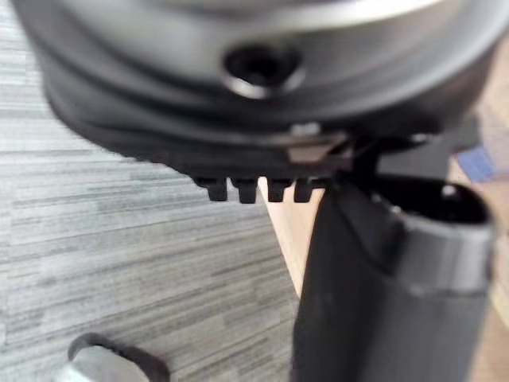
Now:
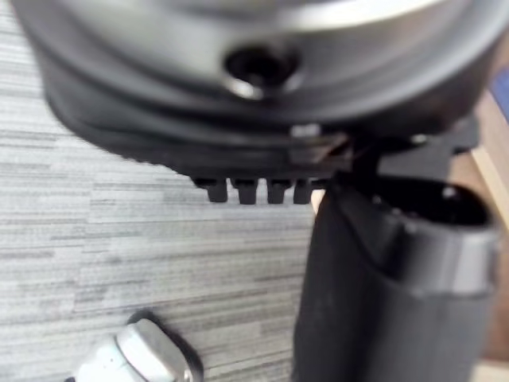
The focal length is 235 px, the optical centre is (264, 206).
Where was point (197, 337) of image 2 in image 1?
[156, 343]
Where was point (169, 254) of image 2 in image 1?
[112, 264]
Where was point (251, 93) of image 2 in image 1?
moved
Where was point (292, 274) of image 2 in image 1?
[249, 262]
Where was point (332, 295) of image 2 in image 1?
on the gripper
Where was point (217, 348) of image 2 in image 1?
[180, 349]
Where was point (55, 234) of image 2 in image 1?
out of view
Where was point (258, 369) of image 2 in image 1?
[227, 361]
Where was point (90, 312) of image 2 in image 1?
[27, 341]
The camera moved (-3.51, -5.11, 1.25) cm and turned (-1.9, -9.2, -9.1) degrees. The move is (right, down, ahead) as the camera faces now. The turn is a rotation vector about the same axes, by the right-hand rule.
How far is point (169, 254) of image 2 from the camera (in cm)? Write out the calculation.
In image 1: (112, 264)
Lens distortion: small
Without the rotation = (112, 264) rotated by (1.9, 9.2, 9.1) degrees = (156, 232)
Disparity in y = 232 − 254 = -22 px
Pixels from centre = 232 − 206 = 26 px
Depth = (focal length × move down − pixels from centre × move ahead) ÷ disparity = (235 × (-5.11) − 26 × 1.25) ÷ (-22) = (-1200.85 − 32.5) ÷ (-22) = -1233.35 ÷ (-22) = 56.1 cm
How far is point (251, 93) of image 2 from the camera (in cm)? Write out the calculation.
In image 1: it moved, so can't triangulate
Depth by eye ≈ 4.8 cm
